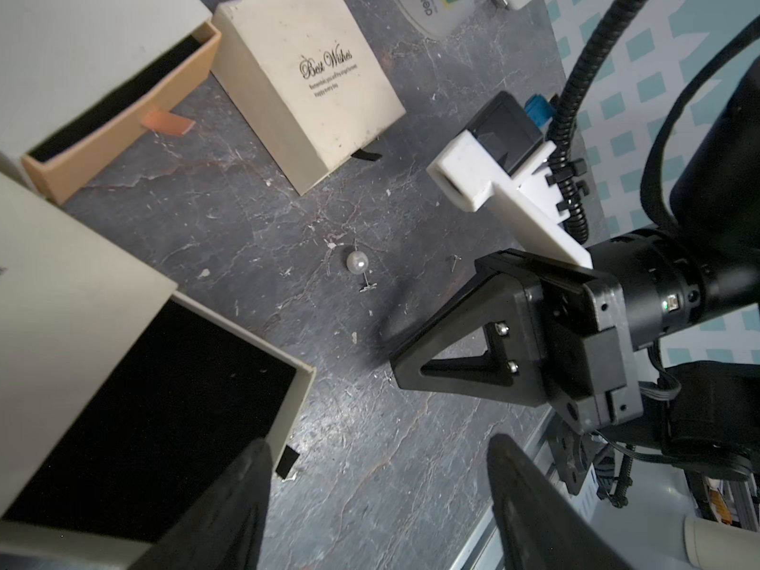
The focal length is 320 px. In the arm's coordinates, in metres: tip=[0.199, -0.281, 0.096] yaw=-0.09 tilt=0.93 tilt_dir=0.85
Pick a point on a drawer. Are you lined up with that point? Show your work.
Drawer: pixel (68, 159)
Where the gripper would land if lowered straight down: (299, 427)
Error right in the picture ~ -0.086 m
Error up in the picture ~ 0.086 m
Picture right, in the arm's axes = (cos(yaw), sin(yaw)) = (cos(-0.09), sin(-0.09)) = (0.996, -0.090)
Picture up, in the arm's axes = (-sin(yaw), cos(yaw)) = (0.090, 0.996)
Move = error right * picture right + error up * picture up = -0.086 * (0.996, -0.090) + 0.086 * (0.090, 0.996) = (-0.078, 0.093) m
Target = tip + move = (0.199, -0.281) + (-0.078, 0.093) = (0.121, -0.188) m
Distance to move = sqrt((-0.078)**2 + 0.093**2) = 0.121 m
Lined up (within 0.02 m)? 0.121 >= 0.02, so no
